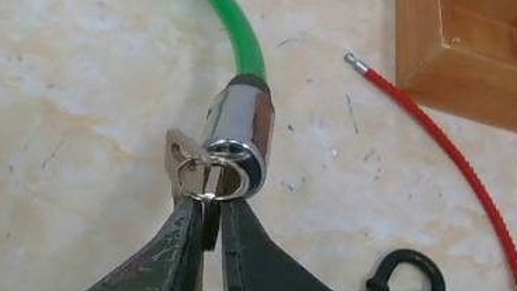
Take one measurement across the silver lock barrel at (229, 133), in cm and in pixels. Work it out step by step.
Physical size ≈ 1.9 cm
Edge pixels: (204, 130), (269, 138)
Size in the image = √((269 - 204)² + (138 - 130)²) = 65 px
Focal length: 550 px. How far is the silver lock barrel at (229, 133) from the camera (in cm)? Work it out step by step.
Distance = focal length · physical size / size in the image = 550 · 1.9 / 65 = 16.1 cm
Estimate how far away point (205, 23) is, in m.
0.311
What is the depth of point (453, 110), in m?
0.316
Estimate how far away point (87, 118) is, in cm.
26.3
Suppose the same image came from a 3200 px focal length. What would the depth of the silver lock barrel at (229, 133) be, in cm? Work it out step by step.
Distance = focal length · physical size / size in the image = 3200 · 1.9 / 65 = 93.5 cm
